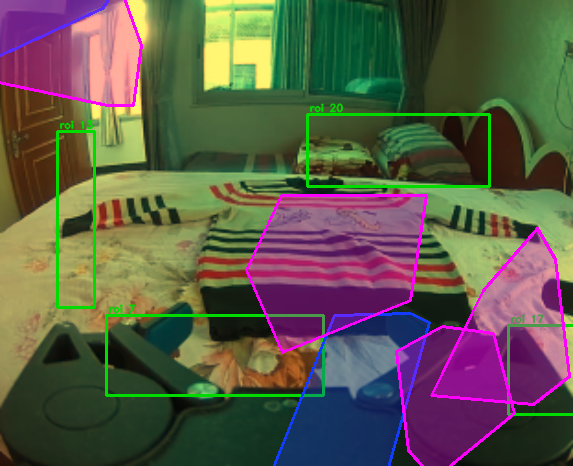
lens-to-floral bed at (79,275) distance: 39cm
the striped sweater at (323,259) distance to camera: 47cm
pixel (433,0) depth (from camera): 157cm
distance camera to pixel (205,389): 6cm
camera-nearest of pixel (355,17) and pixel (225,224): pixel (225,224)
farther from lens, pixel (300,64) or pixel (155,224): pixel (300,64)
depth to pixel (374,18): 187cm
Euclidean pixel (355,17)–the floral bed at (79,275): 249cm
